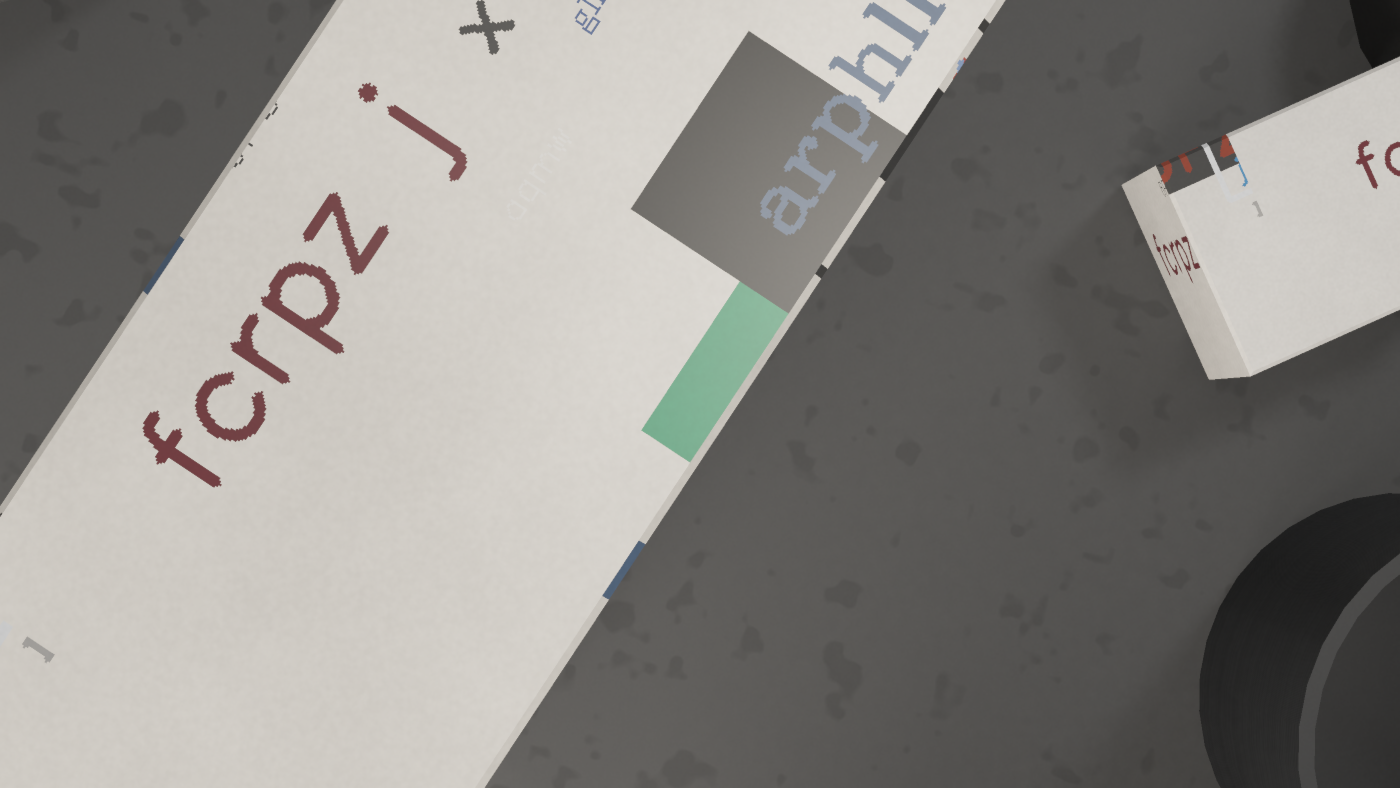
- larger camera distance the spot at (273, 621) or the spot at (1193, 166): spot at (1193, 166)
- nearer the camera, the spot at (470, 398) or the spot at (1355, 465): spot at (470, 398)
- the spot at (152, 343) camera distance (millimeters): 239
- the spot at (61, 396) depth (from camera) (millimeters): 528
